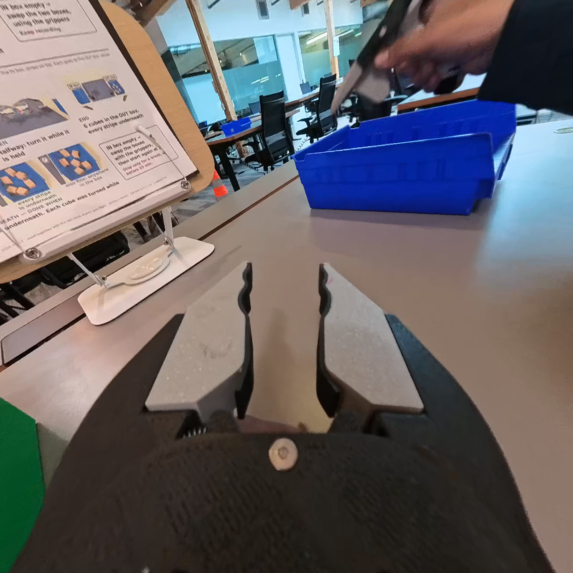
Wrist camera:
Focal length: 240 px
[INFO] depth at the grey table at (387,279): 11 inches
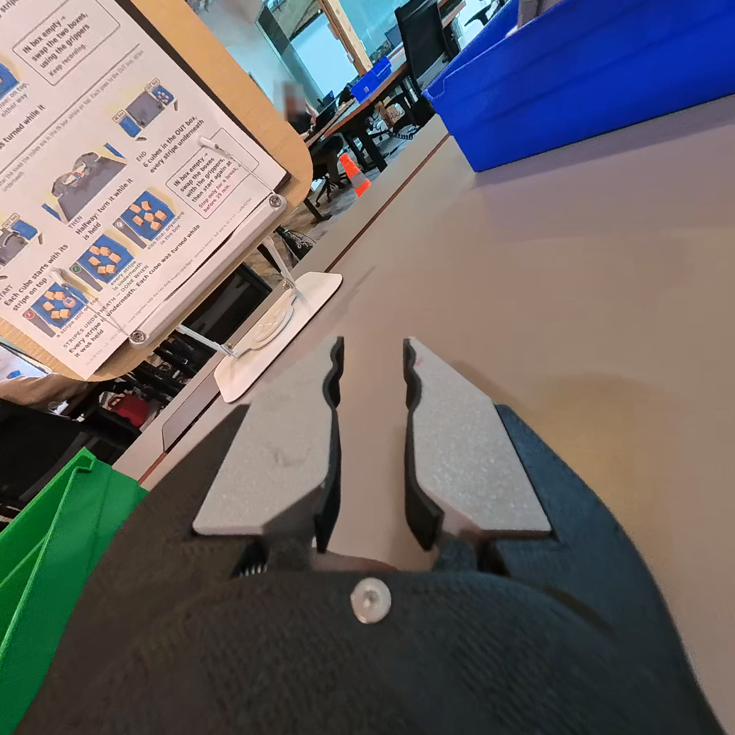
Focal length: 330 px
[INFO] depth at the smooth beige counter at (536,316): 8 inches
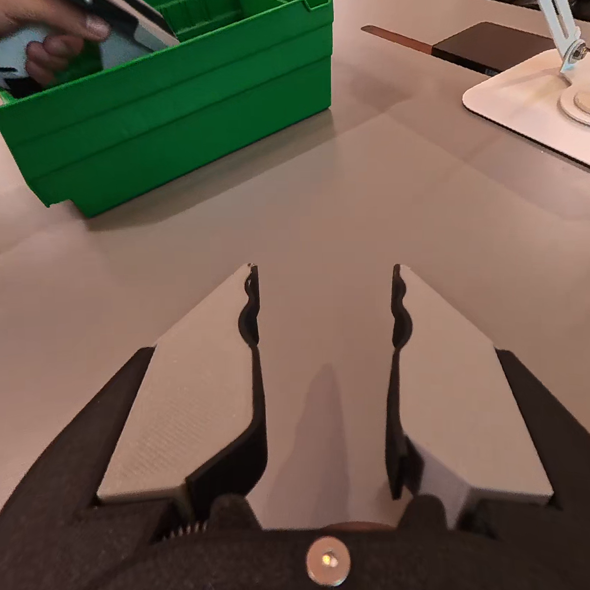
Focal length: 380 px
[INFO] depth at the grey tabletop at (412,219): 11 inches
